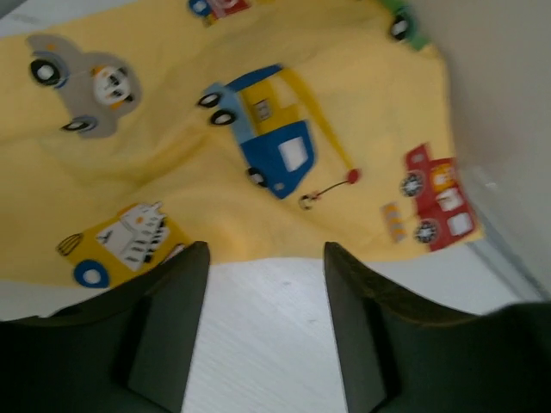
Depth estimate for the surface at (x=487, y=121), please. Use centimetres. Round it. Looks like 26 centimetres.
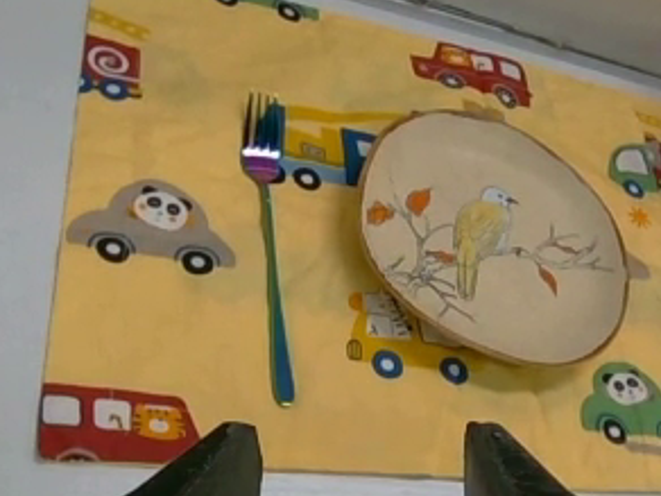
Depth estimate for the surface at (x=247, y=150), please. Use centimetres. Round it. Looks like 57 centimetres.
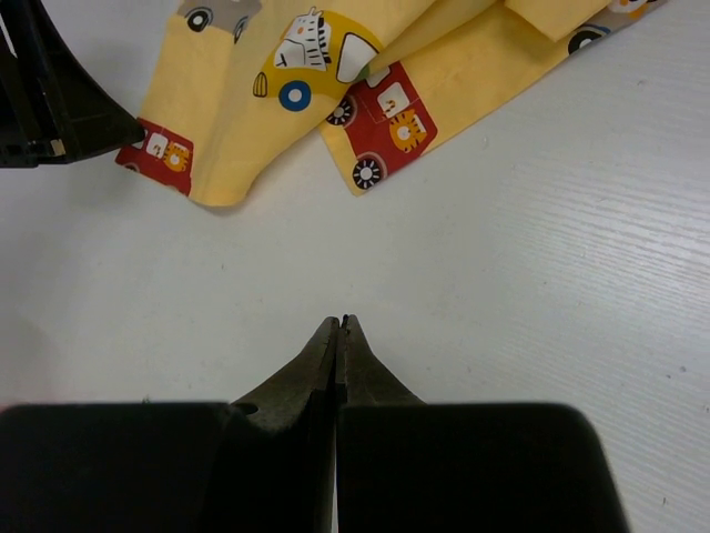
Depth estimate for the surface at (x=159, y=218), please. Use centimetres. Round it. Looks like 32 centimetres.
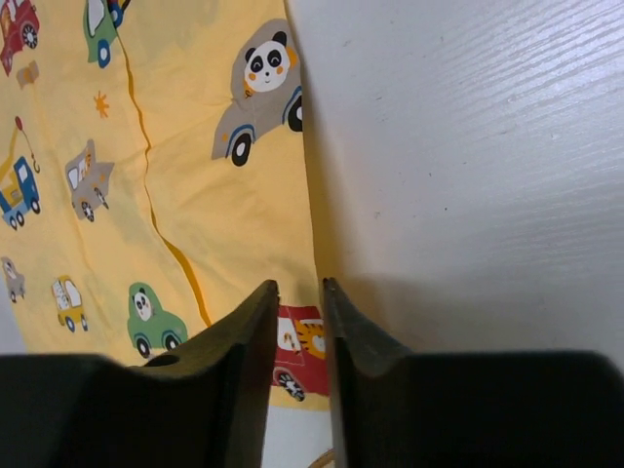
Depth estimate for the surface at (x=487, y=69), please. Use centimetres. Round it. Looks like 13 centimetres.
